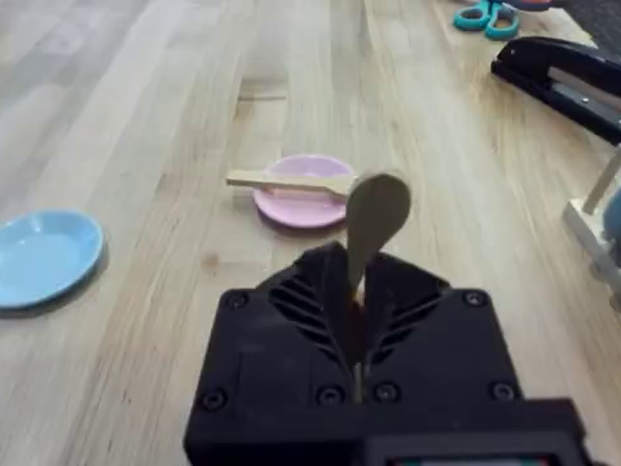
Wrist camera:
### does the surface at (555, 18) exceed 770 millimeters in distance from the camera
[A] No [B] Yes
[A] No

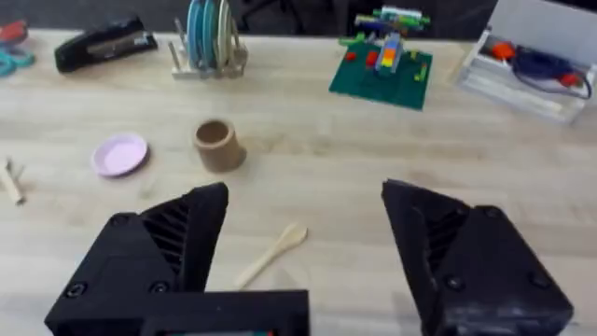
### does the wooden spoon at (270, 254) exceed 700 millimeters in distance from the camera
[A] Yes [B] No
[B] No

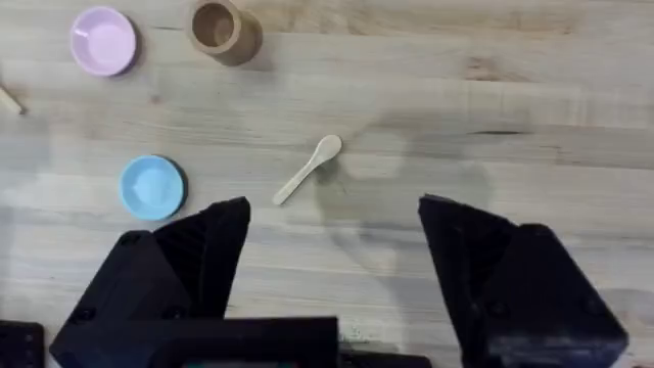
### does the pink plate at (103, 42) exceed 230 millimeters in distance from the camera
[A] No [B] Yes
[B] Yes

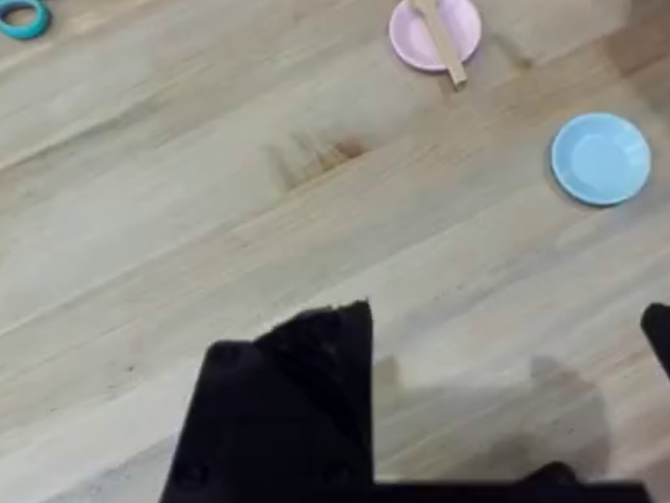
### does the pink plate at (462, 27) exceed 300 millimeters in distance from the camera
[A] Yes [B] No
[A] Yes

